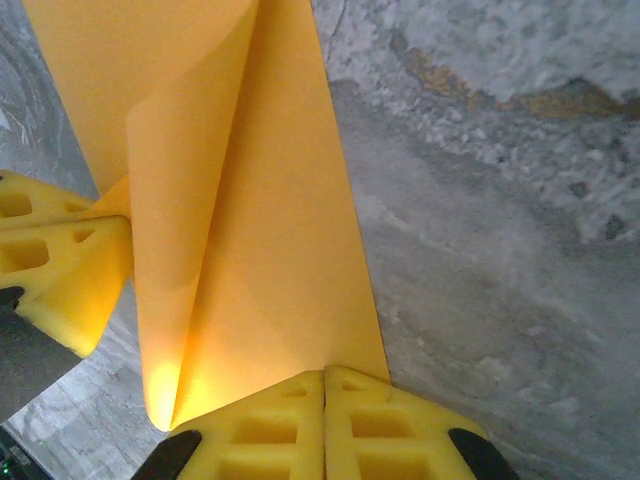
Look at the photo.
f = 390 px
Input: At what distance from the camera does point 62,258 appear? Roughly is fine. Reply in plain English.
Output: About 10 cm.
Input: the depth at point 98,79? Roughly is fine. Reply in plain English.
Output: Close to 11 cm.
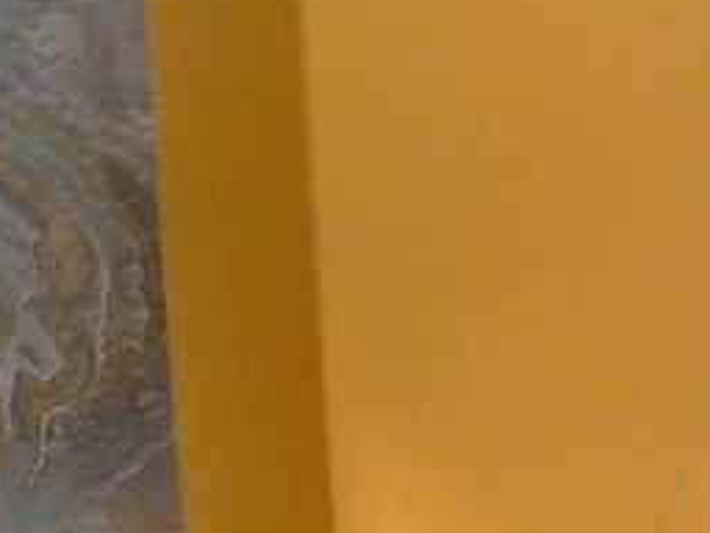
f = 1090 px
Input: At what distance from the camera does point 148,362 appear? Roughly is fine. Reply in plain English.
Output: About 15 cm.
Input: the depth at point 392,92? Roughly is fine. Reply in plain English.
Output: Close to 9 cm.
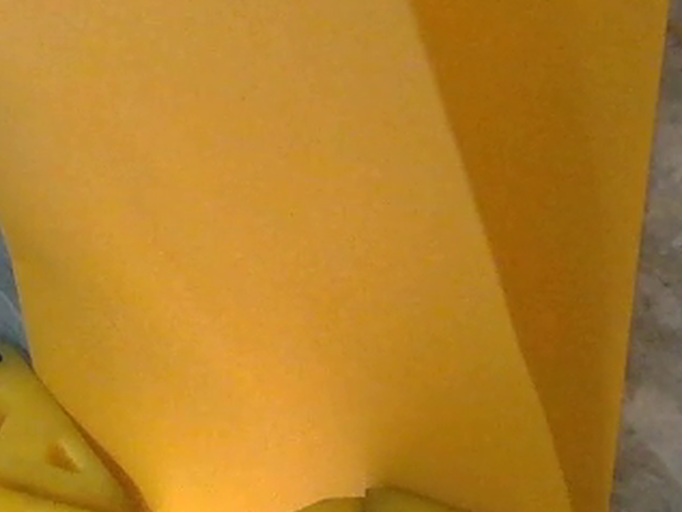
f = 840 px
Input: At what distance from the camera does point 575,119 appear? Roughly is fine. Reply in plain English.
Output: About 7 cm.
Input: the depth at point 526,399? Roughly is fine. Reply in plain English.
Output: Close to 8 cm.
